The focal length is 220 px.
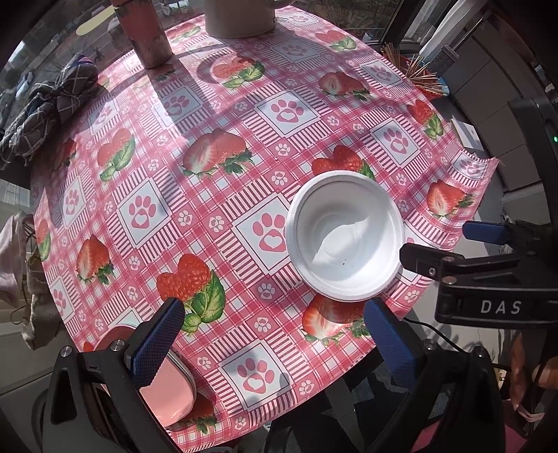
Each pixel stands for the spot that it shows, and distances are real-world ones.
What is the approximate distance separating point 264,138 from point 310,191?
0.116m

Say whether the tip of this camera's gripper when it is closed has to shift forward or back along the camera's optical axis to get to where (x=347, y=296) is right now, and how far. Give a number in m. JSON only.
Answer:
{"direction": "forward", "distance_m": 0.089}

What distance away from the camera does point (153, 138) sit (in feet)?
0.904

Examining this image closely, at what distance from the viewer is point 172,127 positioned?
10.98 inches

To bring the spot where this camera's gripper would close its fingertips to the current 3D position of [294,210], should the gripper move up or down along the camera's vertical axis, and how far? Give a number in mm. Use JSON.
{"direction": "up", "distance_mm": 61}

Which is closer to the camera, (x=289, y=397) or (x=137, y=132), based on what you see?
(x=289, y=397)

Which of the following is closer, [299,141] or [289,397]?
[289,397]

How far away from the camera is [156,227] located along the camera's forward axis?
26.0 cm

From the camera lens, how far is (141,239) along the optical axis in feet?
0.843

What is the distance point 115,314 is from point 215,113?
1.131 ft

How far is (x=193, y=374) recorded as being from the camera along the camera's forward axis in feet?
0.785

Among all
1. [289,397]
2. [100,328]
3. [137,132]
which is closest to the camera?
[289,397]

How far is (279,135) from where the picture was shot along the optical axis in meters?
0.283

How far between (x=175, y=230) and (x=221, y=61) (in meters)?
0.334

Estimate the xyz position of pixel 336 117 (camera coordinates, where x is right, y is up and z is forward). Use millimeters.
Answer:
(99, 187, 292)

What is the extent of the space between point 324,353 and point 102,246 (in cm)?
34.9

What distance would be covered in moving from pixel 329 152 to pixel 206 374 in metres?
0.357

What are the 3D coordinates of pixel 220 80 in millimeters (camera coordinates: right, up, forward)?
(-93, 271, 293)

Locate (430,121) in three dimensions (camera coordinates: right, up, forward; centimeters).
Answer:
(32.3, 23.8, 30.6)

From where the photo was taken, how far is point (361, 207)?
263 mm

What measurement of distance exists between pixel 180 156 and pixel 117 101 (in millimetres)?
250

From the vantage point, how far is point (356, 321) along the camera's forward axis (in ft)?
0.785

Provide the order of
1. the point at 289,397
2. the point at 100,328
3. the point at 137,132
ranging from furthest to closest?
the point at 137,132
the point at 100,328
the point at 289,397

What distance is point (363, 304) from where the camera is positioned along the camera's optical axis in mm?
252

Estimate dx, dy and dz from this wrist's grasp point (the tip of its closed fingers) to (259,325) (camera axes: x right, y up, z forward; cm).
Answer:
(-1.8, -7.8, 12.1)

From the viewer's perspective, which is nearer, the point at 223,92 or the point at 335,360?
the point at 335,360

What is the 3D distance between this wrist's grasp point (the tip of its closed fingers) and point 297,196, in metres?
0.126
